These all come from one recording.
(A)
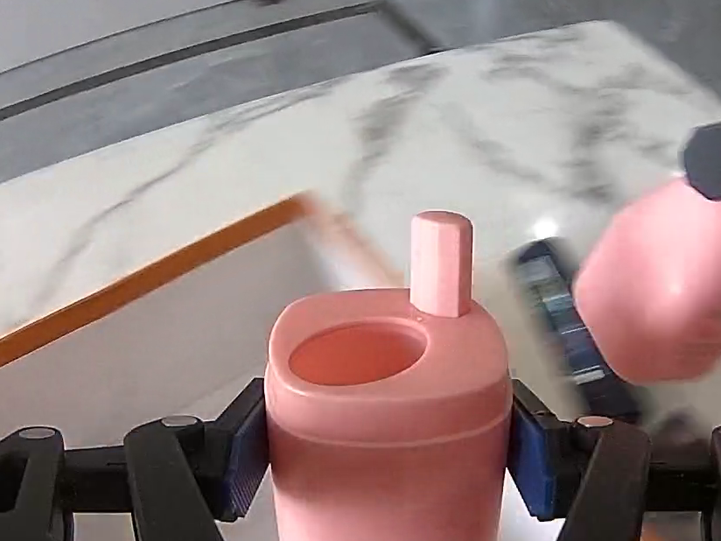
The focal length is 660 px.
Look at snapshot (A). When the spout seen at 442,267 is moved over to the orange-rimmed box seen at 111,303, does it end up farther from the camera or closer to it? Farther.
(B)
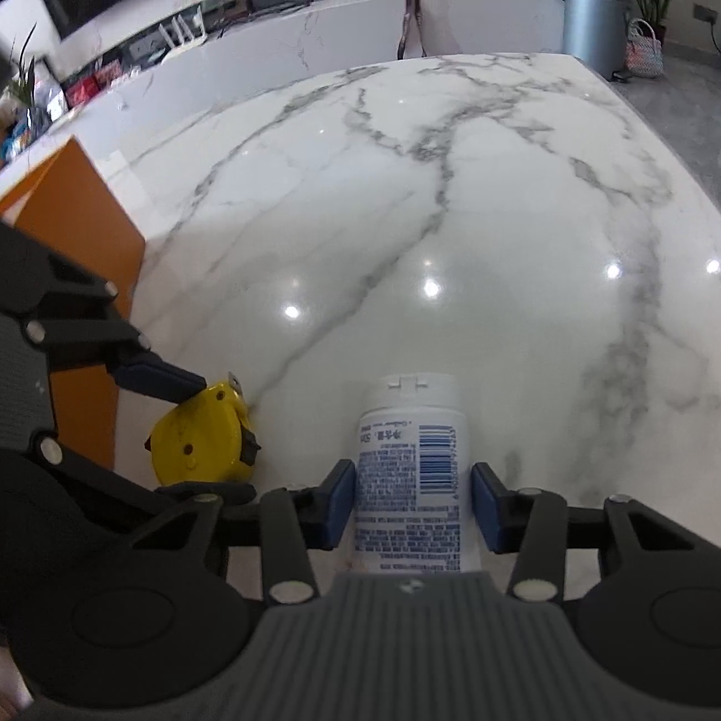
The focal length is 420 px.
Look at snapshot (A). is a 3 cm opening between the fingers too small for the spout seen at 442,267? Nope.
